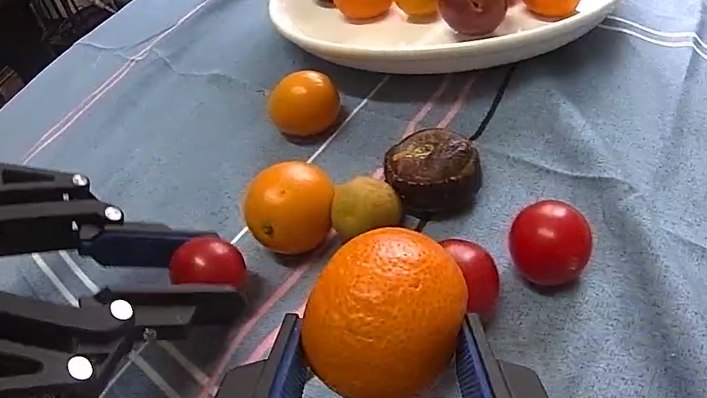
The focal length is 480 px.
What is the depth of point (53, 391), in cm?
9.7
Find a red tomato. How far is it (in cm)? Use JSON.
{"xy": [550, 235], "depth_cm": 15.2}
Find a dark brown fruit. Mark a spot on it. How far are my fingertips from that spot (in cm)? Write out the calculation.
Where the fingertips would meet: at (387, 338), depth ≈ 12.9 cm
Dark brown fruit: at (433, 169), depth ≈ 18.8 cm
Forward = object depth − fingertip depth = 18.8 − 12.9 = 5.9 cm
Right of the fingertips ≈ 1.9 cm
Down from the fingertips ≈ -5.1 cm
Total distance = √(forward² + right² + down²) = √(5.9² + 1.9² + (-5.1)²) = 8.0 cm
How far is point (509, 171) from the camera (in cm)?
20.5
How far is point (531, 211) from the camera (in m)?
0.161
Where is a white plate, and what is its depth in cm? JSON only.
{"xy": [300, 15], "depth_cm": 32.5}
